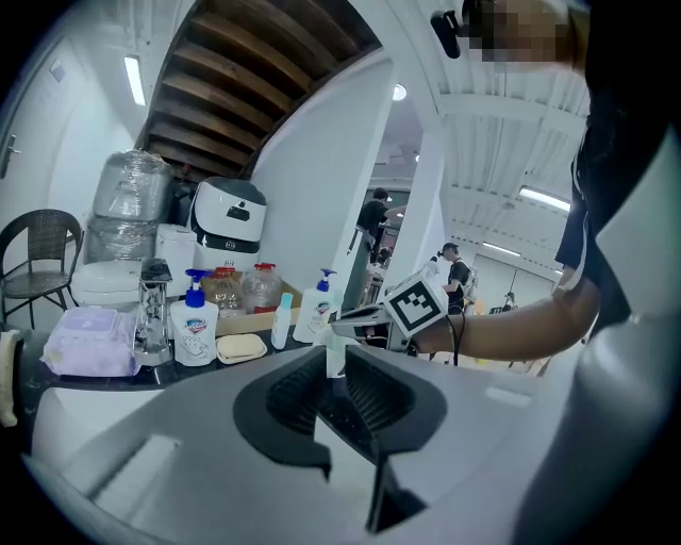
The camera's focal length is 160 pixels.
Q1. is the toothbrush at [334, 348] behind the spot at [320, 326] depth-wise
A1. no

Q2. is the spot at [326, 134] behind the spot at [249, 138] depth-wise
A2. no

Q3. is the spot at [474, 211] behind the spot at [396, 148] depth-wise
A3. no

